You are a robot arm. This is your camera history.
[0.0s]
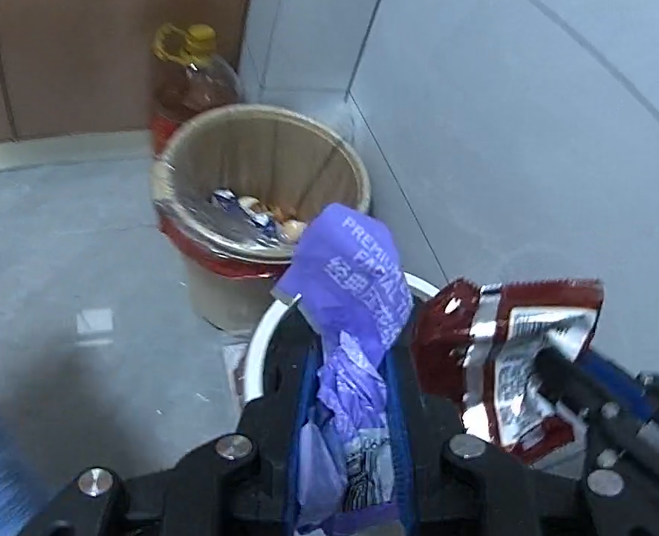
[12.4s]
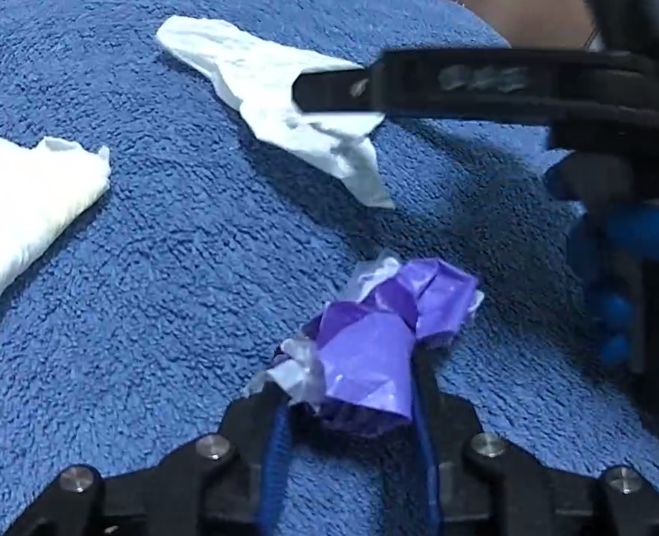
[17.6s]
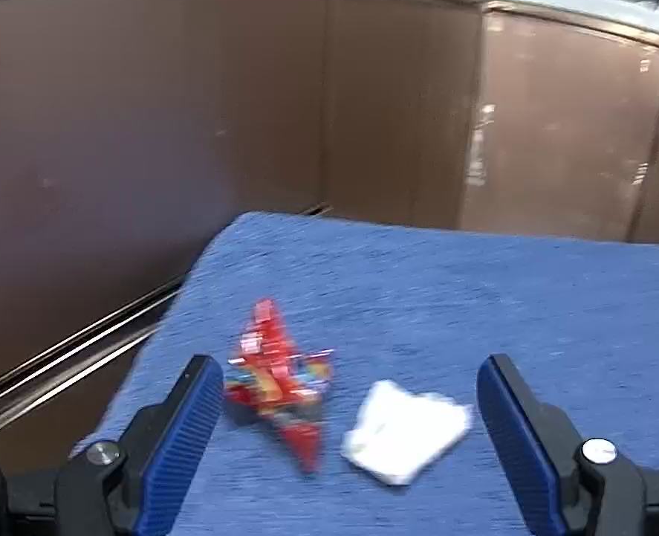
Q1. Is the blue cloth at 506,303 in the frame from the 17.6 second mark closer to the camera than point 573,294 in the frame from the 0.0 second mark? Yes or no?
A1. No.

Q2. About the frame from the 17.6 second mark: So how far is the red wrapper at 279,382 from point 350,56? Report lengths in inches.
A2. 18.4 in.

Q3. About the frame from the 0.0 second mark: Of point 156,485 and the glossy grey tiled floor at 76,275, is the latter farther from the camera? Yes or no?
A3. Yes.

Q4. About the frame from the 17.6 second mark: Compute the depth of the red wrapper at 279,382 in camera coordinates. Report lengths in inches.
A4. 9.3 in.

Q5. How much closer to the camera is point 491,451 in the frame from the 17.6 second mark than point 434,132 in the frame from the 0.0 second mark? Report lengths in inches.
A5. 9.5 in.

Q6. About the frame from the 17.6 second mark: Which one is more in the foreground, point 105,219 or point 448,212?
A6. Point 105,219.

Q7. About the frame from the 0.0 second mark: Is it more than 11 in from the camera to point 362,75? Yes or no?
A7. Yes.

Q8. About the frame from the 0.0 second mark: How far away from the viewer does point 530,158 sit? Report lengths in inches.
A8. 14.2 in.

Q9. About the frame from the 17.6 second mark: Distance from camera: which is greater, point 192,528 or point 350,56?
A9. Point 350,56.

